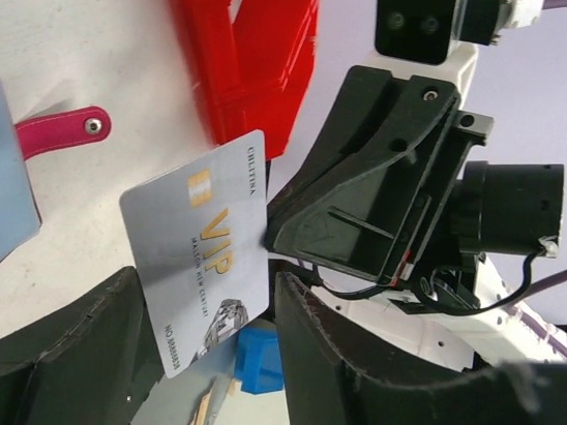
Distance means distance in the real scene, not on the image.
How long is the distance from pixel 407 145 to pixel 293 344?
0.425 feet

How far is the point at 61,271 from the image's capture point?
29.3 cm

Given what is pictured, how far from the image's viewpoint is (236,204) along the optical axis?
0.154 m

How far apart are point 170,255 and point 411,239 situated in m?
0.126

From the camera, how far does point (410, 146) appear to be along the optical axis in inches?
8.11

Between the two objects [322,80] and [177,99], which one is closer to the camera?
[177,99]

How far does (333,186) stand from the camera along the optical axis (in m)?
0.189

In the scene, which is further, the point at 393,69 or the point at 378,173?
the point at 393,69

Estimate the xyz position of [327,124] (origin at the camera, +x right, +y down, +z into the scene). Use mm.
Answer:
(20, -42, 224)

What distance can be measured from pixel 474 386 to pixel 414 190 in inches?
7.34

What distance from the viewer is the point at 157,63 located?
1.172 feet

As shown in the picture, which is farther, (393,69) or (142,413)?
(142,413)

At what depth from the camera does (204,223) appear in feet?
0.484

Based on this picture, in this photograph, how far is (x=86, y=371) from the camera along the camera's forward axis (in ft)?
0.271

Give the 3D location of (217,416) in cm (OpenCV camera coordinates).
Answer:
(-16.0, 49.4, 105.3)

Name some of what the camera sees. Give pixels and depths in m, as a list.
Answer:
- silver credit card (200,247): 0.152 m
- red tray (251,47): 0.457 m

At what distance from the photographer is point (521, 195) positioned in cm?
27.5

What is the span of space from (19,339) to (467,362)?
523 mm
